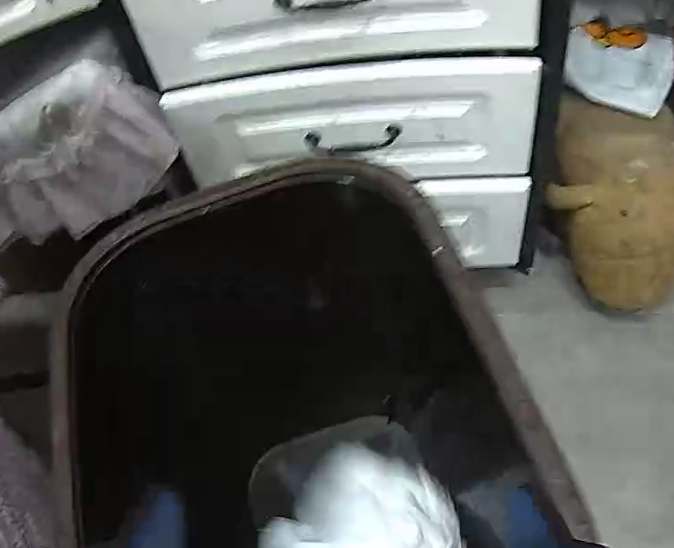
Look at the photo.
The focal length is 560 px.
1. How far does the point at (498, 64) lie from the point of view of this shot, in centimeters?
56.0
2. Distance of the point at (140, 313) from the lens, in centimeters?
32.7
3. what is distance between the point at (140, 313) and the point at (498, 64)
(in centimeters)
45.0
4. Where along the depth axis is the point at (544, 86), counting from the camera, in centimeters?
58.5
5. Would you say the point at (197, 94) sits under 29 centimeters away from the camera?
No
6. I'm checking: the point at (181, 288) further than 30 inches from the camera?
No
